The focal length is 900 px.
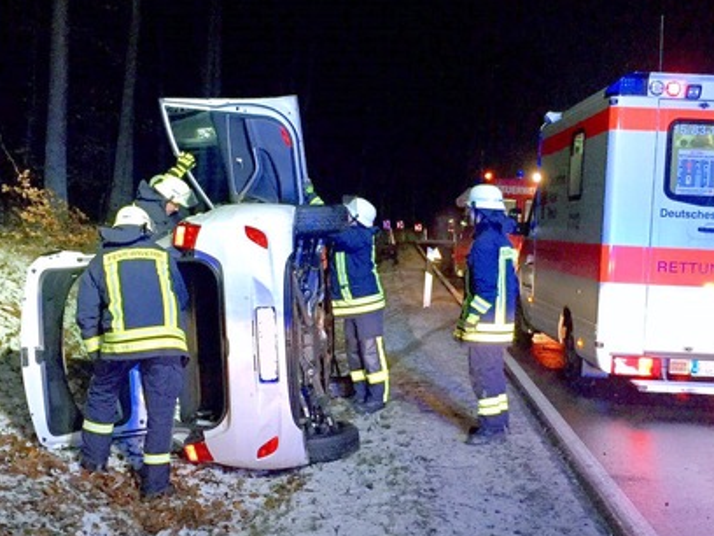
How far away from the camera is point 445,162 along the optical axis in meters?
72.7

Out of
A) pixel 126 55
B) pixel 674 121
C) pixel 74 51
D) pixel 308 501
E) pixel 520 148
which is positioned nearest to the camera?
pixel 308 501

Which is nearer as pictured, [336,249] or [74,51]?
[336,249]

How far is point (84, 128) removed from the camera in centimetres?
3273

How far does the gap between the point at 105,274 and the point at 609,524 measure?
3.59 metres

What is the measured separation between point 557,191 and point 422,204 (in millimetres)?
64917

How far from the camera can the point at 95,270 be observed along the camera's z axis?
18.8ft

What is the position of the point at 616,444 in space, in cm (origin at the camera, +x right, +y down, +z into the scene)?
(237, 160, 804)

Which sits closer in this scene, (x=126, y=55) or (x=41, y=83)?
(x=126, y=55)

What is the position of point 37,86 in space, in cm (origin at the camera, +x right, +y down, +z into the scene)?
(-1059, -601, 3043)

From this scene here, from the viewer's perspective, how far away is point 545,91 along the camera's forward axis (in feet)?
183

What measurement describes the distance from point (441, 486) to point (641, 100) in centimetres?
453

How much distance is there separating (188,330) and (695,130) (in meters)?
5.35

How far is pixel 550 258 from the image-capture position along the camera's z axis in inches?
457

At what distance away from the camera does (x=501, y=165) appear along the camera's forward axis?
5611 cm

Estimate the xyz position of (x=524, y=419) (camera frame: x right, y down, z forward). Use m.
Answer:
(1.64, 1.48, 8.67)

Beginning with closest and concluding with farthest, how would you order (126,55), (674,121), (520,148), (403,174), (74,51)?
(674,121) → (126,55) → (74,51) → (520,148) → (403,174)

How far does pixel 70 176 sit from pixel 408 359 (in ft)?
69.2

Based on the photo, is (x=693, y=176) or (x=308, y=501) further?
(x=693, y=176)

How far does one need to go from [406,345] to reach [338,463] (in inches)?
259

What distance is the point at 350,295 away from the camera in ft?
28.8

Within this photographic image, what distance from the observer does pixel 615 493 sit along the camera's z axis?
20.2 feet

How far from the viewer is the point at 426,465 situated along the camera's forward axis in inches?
270
